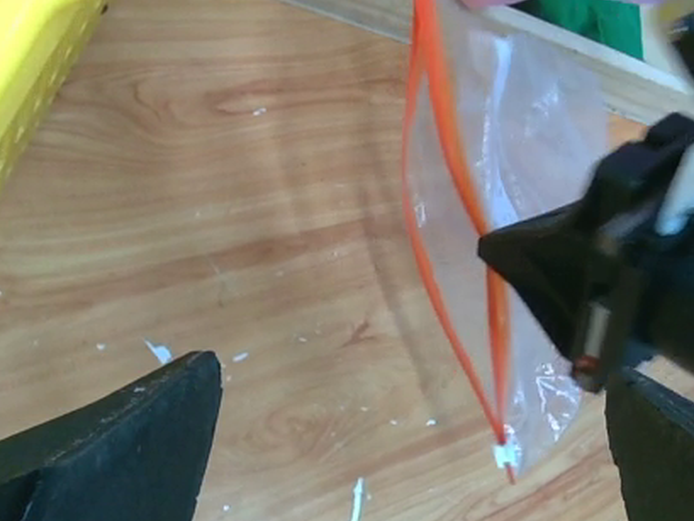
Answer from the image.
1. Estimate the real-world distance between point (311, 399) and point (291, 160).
147 mm or so.
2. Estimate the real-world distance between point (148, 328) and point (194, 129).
120 mm or so.
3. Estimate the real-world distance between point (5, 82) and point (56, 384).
245 mm or so.
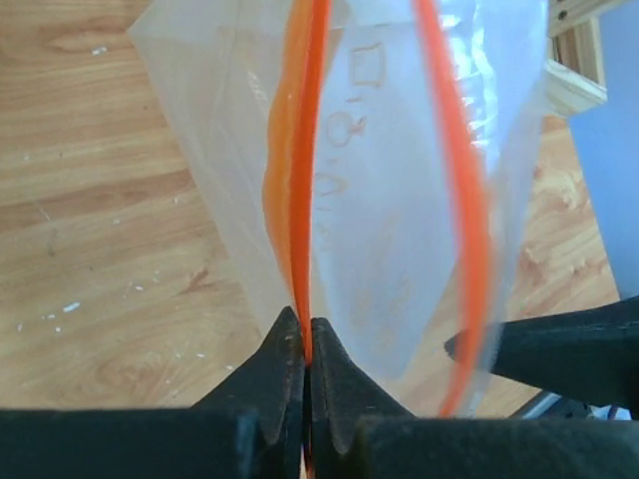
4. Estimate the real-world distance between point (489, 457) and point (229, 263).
319 mm or so.
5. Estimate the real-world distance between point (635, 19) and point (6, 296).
682 mm or so.
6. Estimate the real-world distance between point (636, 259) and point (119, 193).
638 mm or so.
